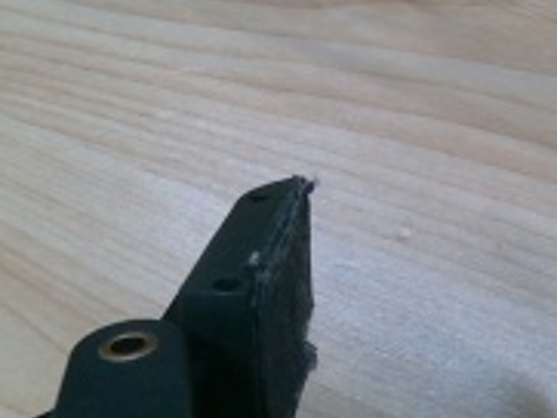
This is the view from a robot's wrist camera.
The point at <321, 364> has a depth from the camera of 124 millimetres.
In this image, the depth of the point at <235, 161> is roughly 154 millimetres.
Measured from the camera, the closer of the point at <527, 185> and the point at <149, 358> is the point at <149, 358>.
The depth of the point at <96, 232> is 147 millimetres.
